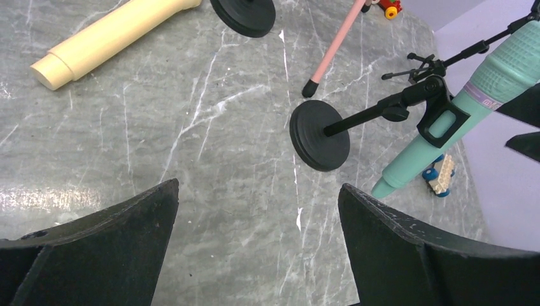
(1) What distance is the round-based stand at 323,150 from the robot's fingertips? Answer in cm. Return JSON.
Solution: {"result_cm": 28.0}
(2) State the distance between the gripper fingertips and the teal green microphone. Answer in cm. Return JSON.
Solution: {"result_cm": 24.1}
